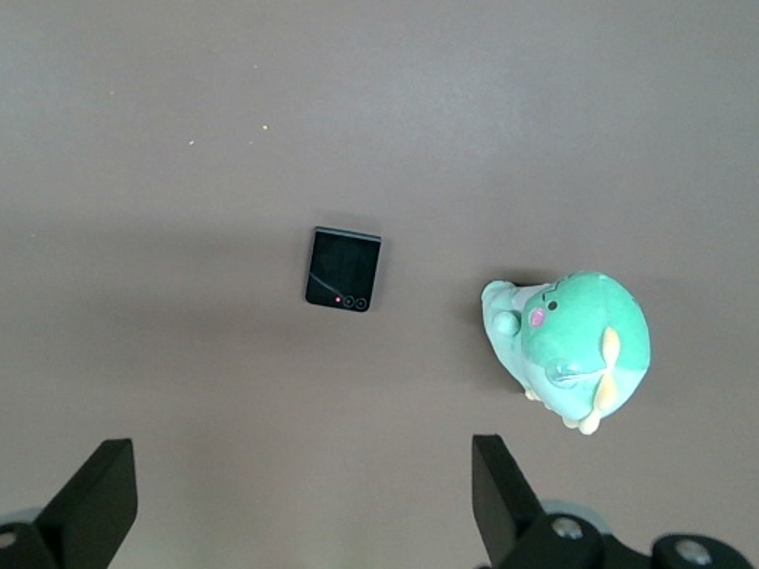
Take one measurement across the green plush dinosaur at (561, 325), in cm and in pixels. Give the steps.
True size ≈ 13.8 cm
Edge pixels: (524, 286), (629, 398)
Size in pixels = √((629 - 524)² + (398 - 286)²) = 154 px
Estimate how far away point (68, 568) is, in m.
0.116
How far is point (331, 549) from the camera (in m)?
0.675
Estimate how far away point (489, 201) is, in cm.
61.1
